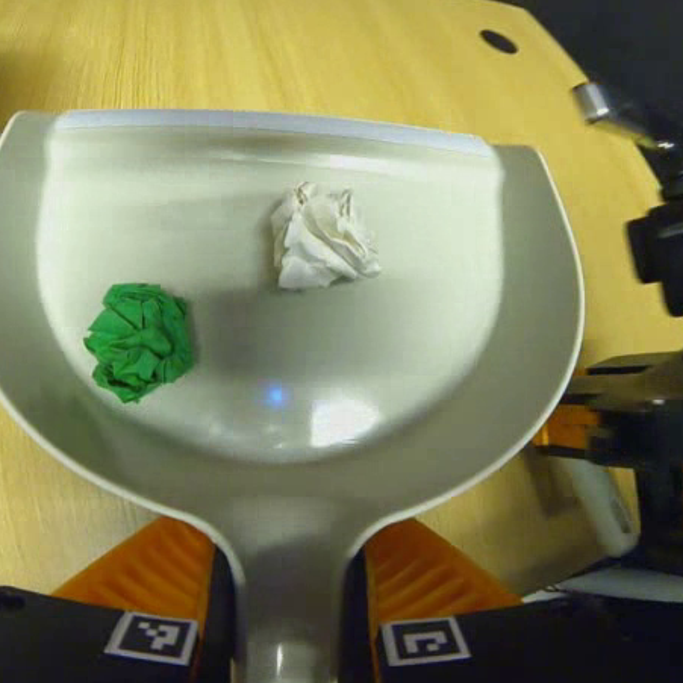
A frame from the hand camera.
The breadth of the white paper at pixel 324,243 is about 3.2cm.
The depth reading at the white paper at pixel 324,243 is 16.3cm.
